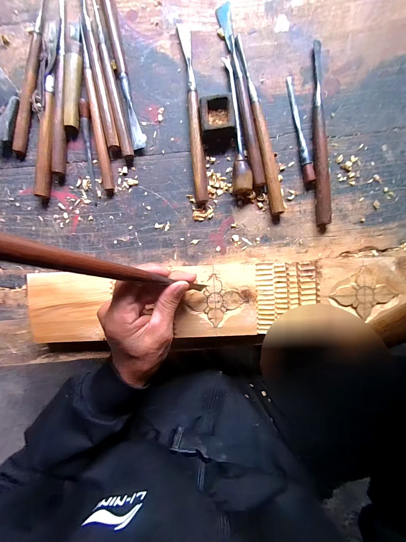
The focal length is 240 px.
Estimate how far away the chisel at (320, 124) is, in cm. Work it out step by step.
Edges: (316, 39), (323, 231)
Actual span ≈ 27.1 cm
Span in pixels = √((323 - 316)² + (231 - 39)²) = 192 px
Distance = focal length × actual span / span in pixels = 240 × 27.1 / 192 = 33.9 cm
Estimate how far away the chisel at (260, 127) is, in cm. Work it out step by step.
Edges: (239, 36), (277, 218)
Actual span ≈ 26.4 cm
Span in pixels = √((277 - 239)² + (218 - 36)²) = 186 px
Distance = focal length × actual span / span in pixels = 240 × 26.4 / 186 = 34.1 cm
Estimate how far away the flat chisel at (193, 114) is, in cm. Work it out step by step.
Edges: (184, 24), (203, 207)
Actual span ≈ 26.2 cm
Span in pixels = √((203 - 184)² + (207 - 24)²) = 184 px
Distance = focal length × actual span / span in pixels = 240 × 26.2 / 184 = 34.2 cm
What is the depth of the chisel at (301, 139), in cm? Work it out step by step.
Edges: (290, 76), (311, 188)
Actual span ≈ 16.3 cm
Span in pixels = √((311 - 290)² + (188 - 76)²) = 114 px
Distance = focal length × actual span / span in pixels = 240 × 16.3 / 114 = 34.3 cm
